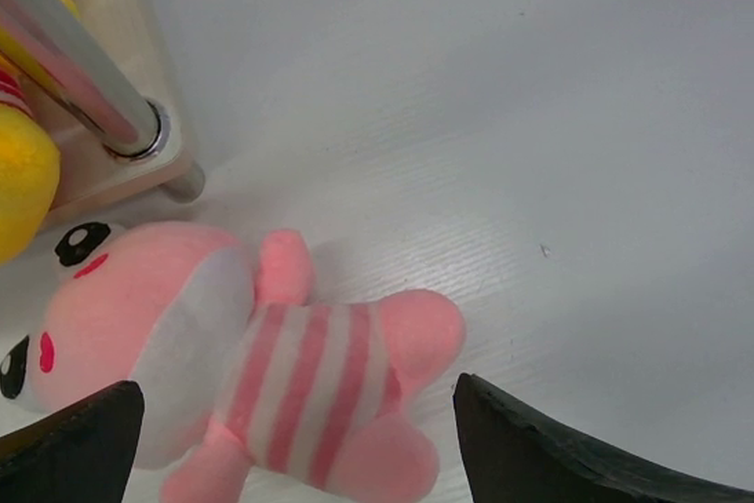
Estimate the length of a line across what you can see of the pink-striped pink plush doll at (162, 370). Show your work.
Physical span ≈ 18.2 cm
Endpoints: (5, 358), (419, 391)
Apparent span = √((419 - 5)² + (391 - 358)²) = 415 px
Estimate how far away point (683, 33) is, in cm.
28.1
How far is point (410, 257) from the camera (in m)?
0.28
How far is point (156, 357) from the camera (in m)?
0.20
